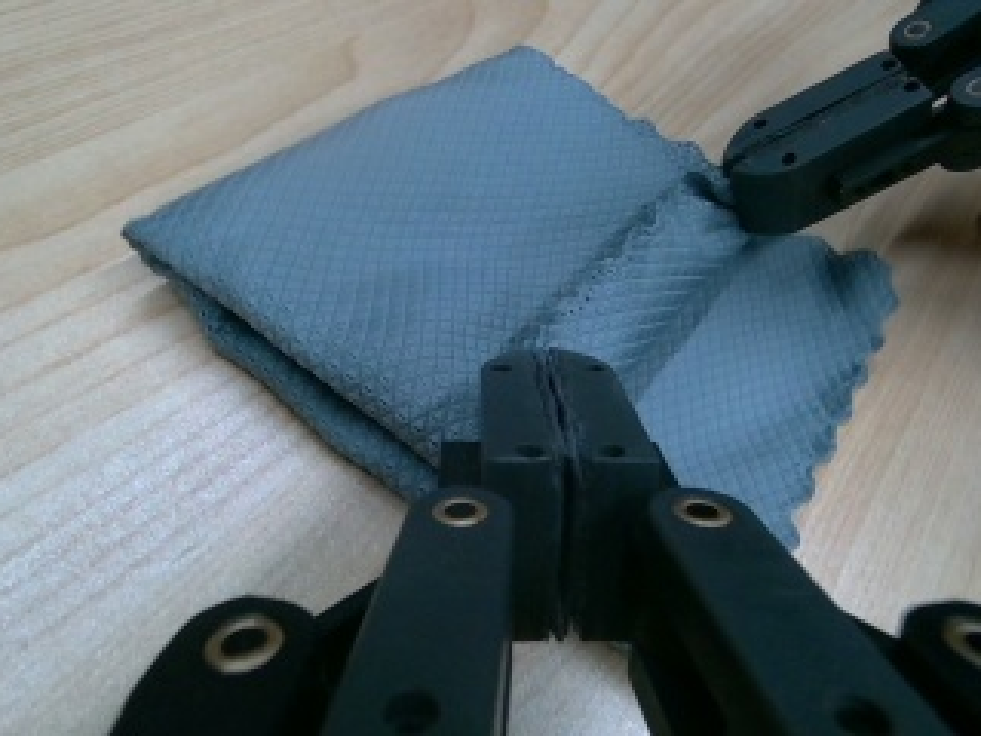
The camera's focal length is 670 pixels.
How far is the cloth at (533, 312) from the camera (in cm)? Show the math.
Real size ≈ 12.2 cm
Opposite edges: (273, 155), (814, 481)
Size in pixels = √((814 - 273)² + (481 - 155)²) = 632 px
Depth = focal length · real size / size in pixels = 670 · 12.2 / 632 = 12.9 cm
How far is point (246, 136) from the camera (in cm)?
15.7
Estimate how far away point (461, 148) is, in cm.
15.7
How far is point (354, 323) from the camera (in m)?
0.10
